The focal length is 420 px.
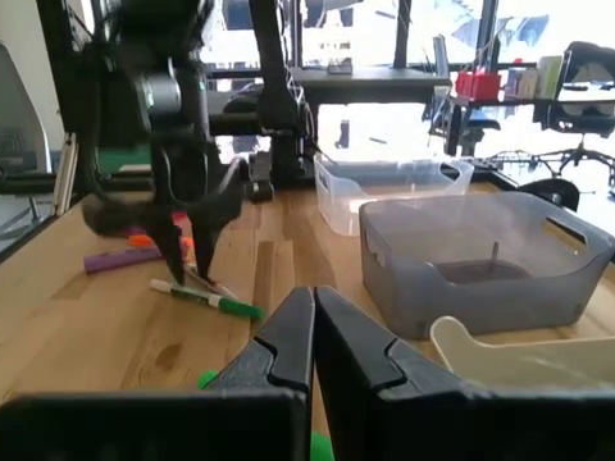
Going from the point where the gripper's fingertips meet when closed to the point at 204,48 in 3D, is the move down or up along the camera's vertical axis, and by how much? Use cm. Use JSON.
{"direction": "up", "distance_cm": 17.3}

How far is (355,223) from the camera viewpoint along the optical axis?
0.55 m

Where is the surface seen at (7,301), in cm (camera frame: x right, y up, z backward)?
(-31.3, -7.4, -40.8)

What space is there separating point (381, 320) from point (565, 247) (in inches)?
7.68

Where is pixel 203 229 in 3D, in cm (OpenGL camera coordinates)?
(-10.7, 0.1, -41.7)

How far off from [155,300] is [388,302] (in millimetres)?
231

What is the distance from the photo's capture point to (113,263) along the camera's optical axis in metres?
0.47

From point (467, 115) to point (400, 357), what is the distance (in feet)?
8.85

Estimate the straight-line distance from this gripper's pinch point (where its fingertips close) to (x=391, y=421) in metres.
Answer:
0.06

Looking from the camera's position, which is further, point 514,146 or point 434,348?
point 514,146

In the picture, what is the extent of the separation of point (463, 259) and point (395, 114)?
88.4 cm

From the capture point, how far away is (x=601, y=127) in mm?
3241

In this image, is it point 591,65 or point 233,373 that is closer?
point 233,373

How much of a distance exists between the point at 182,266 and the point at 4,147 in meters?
2.13

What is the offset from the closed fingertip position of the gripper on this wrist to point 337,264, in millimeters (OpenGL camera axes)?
(32, -21, -383)

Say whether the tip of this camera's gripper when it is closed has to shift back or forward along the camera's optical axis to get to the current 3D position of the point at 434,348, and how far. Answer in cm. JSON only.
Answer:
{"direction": "forward", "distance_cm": 13.2}

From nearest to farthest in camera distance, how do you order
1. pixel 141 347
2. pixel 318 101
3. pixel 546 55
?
pixel 141 347, pixel 318 101, pixel 546 55

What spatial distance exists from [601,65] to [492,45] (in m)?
0.82

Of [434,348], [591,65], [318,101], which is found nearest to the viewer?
[434,348]

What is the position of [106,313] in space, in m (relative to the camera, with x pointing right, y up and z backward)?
(-0.198, -0.082, -0.395)

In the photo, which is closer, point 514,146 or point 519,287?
point 519,287

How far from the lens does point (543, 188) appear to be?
0.66 m

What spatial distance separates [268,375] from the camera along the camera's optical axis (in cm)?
6.1

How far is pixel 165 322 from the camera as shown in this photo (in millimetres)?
385

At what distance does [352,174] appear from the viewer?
2.282 ft

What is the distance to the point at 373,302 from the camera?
0.42 m

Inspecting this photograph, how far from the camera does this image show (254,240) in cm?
55.0
